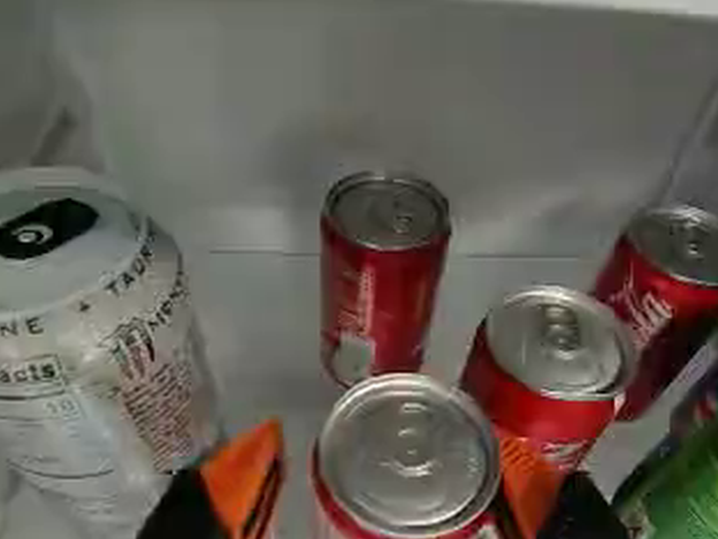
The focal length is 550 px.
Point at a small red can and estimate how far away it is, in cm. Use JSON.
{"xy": [675, 275], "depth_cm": 22.6}
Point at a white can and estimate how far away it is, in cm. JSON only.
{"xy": [42, 291], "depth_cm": 12.2}
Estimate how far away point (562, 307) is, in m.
0.204
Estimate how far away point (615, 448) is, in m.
0.280
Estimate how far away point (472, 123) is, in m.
0.335
